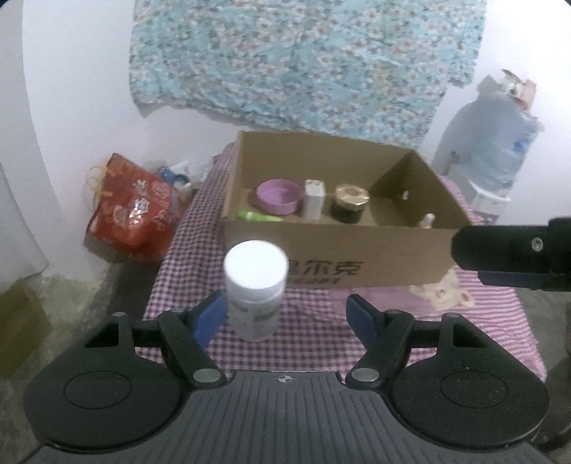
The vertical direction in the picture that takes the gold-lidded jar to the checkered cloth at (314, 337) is down.
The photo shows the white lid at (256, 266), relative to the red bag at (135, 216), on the right.
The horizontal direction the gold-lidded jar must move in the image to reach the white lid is left.
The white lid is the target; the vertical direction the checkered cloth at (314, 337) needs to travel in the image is up.
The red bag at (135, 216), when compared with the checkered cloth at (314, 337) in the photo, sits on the left.
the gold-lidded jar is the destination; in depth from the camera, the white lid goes farther
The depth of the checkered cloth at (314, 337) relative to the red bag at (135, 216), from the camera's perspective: closer.
